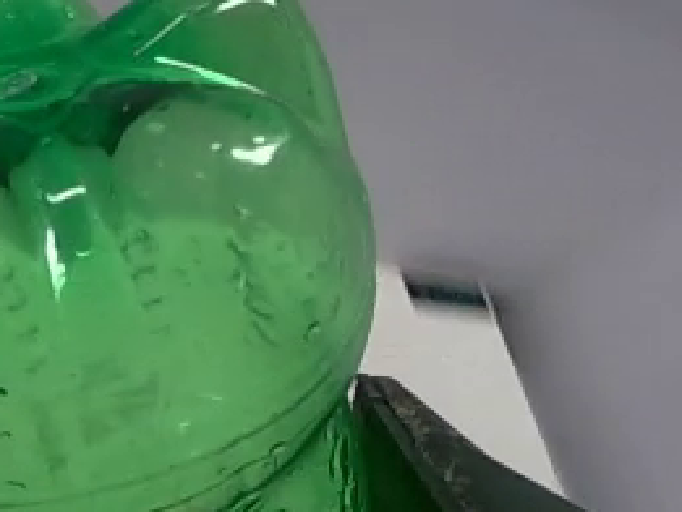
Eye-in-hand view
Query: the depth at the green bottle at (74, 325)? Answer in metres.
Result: ~0.092m
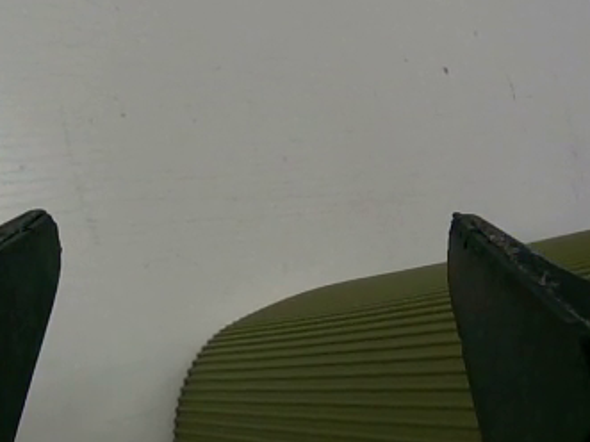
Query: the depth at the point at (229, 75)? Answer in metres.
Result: ~0.384m
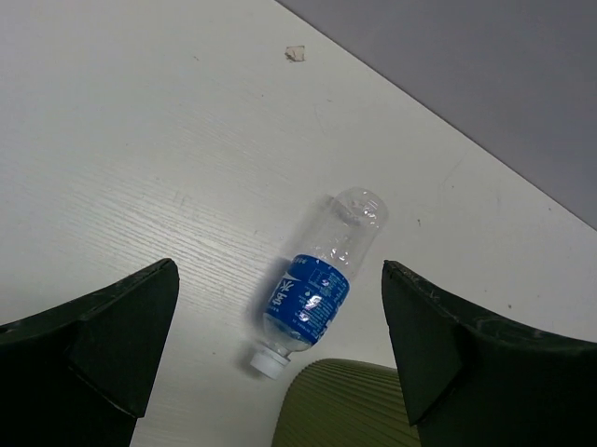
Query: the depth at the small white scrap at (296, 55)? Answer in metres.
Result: ~0.443m
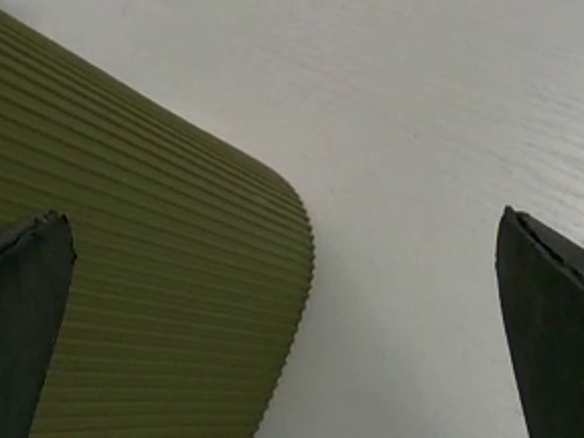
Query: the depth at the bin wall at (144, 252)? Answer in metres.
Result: ~0.282m
